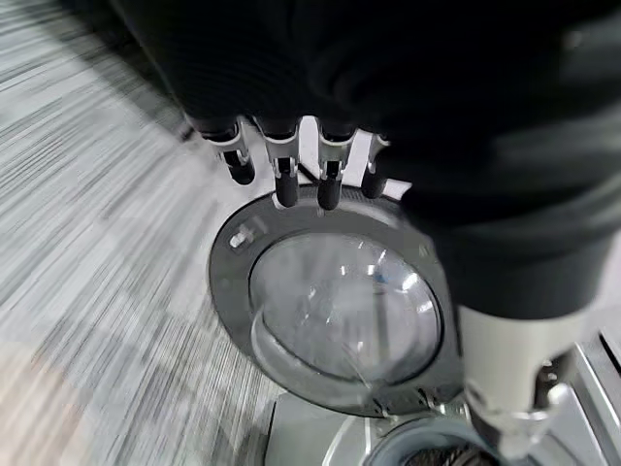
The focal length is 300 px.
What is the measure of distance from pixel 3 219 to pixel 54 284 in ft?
0.496

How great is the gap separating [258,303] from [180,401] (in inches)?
14.21

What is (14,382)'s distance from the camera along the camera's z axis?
475 mm

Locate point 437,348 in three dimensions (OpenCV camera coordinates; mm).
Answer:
(166, 134, 422)

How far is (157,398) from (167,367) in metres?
0.063

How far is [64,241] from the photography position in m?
0.626

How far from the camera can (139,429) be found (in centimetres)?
57.3

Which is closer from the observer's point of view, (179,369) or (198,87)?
(198,87)

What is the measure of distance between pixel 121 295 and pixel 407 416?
0.618m

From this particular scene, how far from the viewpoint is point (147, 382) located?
62.1 cm

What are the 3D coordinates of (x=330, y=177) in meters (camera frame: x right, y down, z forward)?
(0.008, -0.044, 0.179)

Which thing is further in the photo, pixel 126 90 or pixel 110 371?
pixel 126 90

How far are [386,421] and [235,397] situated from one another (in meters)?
0.403

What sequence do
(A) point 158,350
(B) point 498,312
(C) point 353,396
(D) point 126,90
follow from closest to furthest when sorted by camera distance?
(B) point 498,312, (C) point 353,396, (A) point 158,350, (D) point 126,90

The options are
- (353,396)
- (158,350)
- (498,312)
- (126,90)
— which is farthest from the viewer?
(126,90)

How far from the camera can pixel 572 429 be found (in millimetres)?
353

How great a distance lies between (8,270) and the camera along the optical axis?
534 mm

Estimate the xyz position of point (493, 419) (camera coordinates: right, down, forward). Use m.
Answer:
(0.051, 0.049, 0.088)

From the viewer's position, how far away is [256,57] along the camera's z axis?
6.2 cm

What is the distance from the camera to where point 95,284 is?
2.070 feet

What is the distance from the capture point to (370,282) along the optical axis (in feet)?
1.362

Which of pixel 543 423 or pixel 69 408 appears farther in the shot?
pixel 69 408

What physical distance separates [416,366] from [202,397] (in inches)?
19.66
